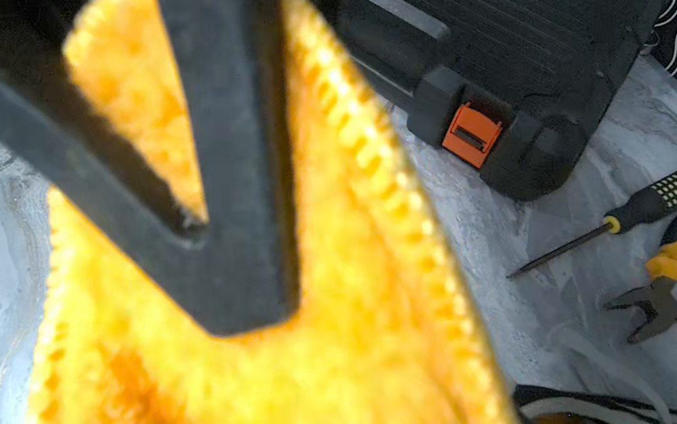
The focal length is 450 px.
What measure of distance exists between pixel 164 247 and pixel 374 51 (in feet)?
1.205

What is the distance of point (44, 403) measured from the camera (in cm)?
6.5

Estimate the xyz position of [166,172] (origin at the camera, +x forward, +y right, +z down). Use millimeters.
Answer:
(64, -25, -6)

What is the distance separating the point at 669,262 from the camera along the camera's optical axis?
0.355 meters

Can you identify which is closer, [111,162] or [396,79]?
[111,162]

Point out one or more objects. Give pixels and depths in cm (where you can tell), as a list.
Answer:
- screwdriver (619, 218): 37.5 cm
- black case (479, 21): 38.1 cm
- fuzzy yellow insole (285, 412)

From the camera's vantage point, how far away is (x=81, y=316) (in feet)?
0.232

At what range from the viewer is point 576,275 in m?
0.362

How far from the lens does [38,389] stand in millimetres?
66

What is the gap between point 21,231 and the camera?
0.339 meters

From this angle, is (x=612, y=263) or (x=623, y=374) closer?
(x=623, y=374)

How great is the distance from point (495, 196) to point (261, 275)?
35.7cm

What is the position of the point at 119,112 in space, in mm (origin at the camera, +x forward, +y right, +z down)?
(63, -32, -14)

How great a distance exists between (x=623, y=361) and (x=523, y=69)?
0.212 m

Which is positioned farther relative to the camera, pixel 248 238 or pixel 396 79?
pixel 396 79

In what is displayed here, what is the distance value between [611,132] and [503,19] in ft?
0.501

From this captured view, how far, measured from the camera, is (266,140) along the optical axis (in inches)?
2.07

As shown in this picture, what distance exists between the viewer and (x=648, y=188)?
38.2cm
